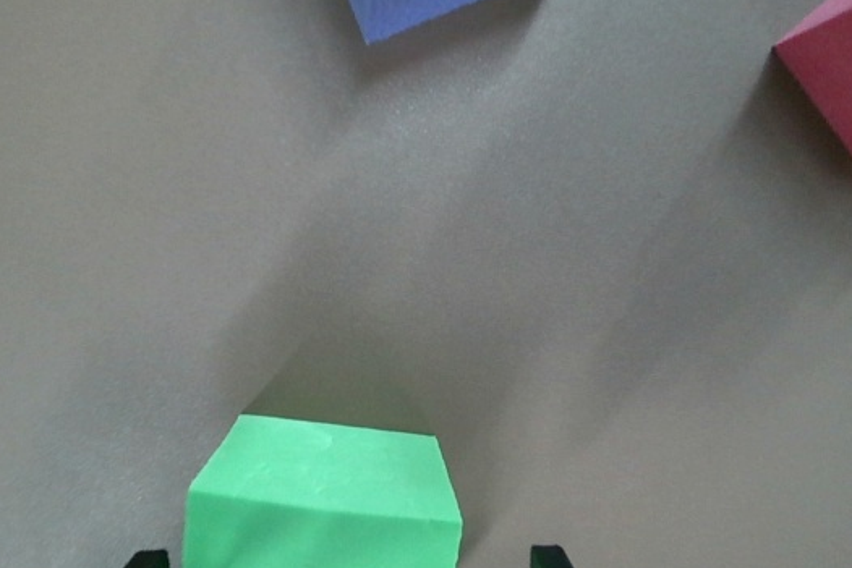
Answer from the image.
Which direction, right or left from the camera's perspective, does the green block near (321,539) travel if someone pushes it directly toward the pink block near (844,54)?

right

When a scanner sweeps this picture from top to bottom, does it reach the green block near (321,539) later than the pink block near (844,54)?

yes

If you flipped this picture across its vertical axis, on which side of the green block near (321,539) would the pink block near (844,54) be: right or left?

left

